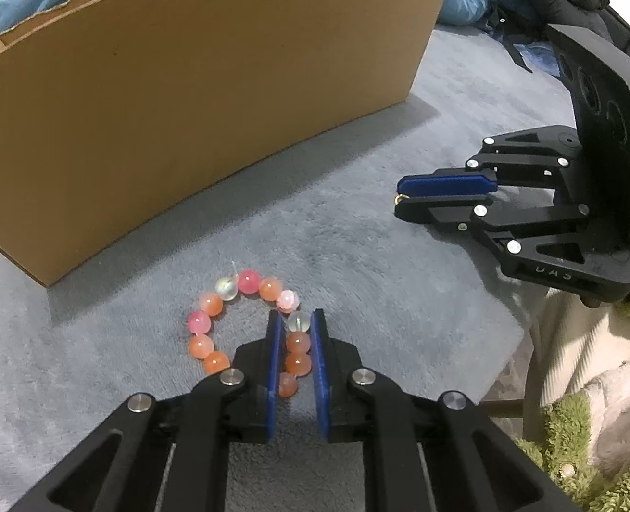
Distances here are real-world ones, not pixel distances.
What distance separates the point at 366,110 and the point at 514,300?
0.158 meters

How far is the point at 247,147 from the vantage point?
0.471 feet

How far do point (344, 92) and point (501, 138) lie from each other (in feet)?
0.349

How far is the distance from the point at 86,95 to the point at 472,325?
185 millimetres

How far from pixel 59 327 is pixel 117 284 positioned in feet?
0.127

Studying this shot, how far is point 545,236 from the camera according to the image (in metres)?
0.107

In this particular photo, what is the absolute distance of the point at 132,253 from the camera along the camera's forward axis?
122 millimetres

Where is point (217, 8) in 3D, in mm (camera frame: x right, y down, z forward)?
(-31, -84, 71)

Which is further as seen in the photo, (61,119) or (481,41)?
(481,41)

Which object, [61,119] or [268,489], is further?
[268,489]

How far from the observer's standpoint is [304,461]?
92 mm

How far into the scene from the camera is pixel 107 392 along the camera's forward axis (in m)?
0.090

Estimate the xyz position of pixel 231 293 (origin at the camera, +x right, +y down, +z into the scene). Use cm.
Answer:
(-3.4, 1.6, 11.9)

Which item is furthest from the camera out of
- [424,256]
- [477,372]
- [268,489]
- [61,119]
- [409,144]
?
[409,144]

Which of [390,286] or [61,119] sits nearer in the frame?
[61,119]

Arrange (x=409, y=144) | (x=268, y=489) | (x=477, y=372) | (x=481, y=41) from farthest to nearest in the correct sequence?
(x=481, y=41), (x=409, y=144), (x=477, y=372), (x=268, y=489)

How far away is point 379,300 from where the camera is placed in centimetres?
12.9

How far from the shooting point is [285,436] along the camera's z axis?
0.315ft

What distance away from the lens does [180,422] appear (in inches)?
2.42

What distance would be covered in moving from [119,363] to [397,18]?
0.744ft

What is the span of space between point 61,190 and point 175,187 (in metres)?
0.057

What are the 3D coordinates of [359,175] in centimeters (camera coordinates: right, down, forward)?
(2.6, -4.6, 16.5)

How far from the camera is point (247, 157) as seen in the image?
15.0 centimetres
